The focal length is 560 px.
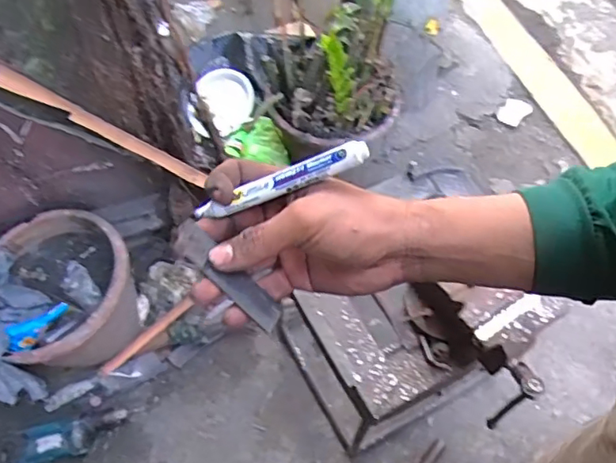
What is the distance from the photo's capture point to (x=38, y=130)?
1217 mm

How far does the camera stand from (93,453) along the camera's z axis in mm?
1347

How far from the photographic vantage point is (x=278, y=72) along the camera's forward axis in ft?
5.036

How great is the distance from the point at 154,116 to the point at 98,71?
0.187 meters

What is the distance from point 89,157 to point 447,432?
3.552 feet

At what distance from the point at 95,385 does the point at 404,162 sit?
1132mm

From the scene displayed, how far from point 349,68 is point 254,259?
1.072 m

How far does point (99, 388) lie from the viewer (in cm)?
138.6

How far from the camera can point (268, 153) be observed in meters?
1.638

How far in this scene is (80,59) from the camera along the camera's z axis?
3.735ft

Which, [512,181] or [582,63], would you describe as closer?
[512,181]

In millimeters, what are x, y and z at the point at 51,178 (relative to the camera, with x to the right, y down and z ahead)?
(-612, -126, 1336)

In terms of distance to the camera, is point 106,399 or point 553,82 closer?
point 106,399

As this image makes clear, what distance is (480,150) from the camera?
1874 millimetres

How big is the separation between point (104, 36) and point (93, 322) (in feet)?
1.888

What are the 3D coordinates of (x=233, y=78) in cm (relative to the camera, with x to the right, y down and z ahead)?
(-22.9, -46.9, 171.5)

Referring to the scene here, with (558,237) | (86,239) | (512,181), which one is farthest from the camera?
(512,181)

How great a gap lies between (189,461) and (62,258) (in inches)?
22.58

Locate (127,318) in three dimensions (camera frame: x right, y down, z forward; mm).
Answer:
(-460, 221, 1431)

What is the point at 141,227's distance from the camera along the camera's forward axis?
1.524 meters

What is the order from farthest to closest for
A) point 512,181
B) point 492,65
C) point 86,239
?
1. point 492,65
2. point 512,181
3. point 86,239

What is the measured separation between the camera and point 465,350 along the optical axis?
0.976 metres

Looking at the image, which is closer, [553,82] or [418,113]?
[418,113]
